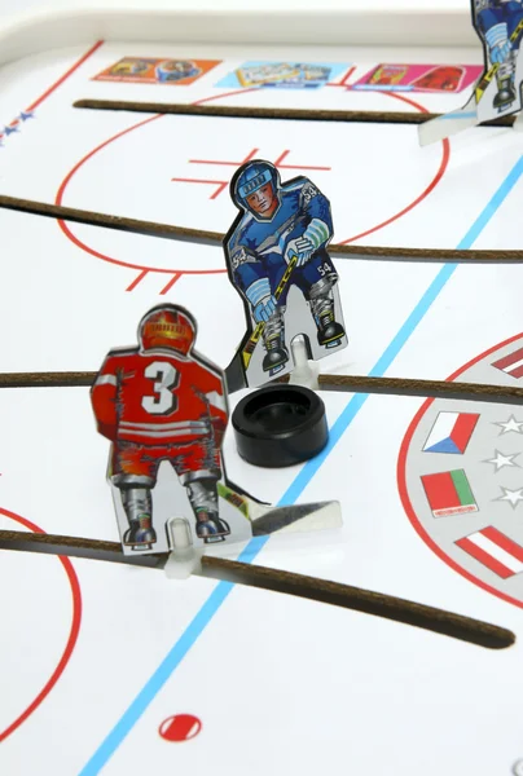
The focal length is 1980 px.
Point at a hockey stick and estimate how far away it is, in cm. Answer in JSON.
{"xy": [251, 344], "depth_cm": 57.7}
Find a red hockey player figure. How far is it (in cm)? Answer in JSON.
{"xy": [163, 420], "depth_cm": 51.4}
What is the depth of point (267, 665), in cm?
49.3
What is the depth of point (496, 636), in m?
0.493
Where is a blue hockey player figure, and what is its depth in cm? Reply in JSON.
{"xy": [281, 258], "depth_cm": 57.3}
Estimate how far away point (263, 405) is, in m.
0.573
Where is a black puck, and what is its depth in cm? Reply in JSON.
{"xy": [280, 426], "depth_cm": 56.5}
